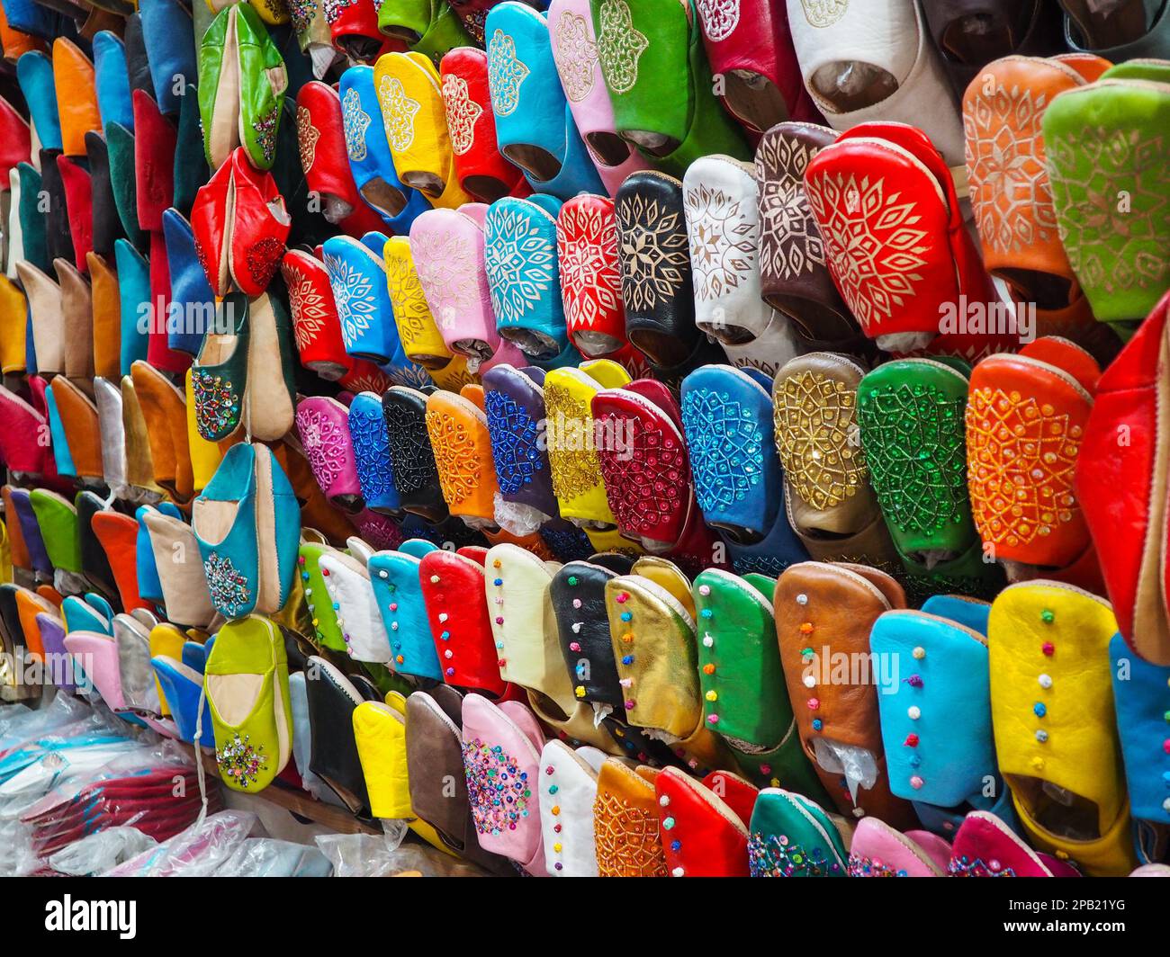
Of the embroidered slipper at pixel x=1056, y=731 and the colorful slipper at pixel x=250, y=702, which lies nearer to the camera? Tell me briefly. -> That would be the embroidered slipper.
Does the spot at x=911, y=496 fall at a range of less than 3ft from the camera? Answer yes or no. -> no
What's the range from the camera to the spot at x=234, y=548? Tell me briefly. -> It's 6.7ft away.
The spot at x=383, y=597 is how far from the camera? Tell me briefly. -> Somewhere near 6.1ft.
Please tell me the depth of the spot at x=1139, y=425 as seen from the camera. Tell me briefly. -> About 3.7ft.
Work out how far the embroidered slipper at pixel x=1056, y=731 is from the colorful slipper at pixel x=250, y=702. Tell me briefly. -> Close to 3.8ft.
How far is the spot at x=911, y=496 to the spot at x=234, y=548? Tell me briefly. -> I'd say 3.3ft.
